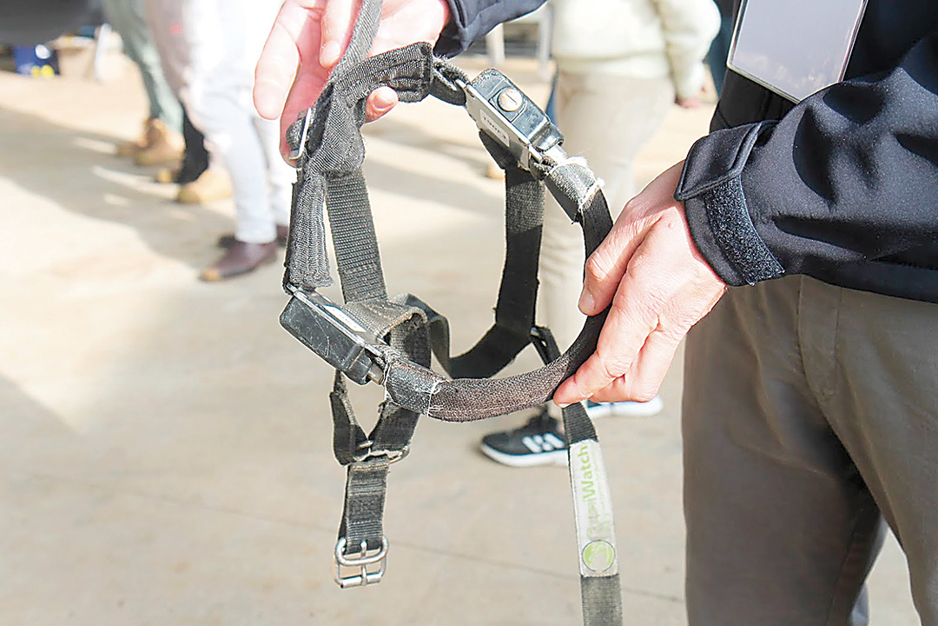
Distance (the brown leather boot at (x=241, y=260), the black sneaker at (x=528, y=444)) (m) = 1.39
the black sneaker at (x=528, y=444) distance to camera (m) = 2.91
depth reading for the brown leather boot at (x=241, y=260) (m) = 3.97
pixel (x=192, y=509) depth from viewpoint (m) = 2.74
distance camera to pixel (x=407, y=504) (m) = 2.77
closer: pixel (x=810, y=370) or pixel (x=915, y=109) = pixel (x=915, y=109)
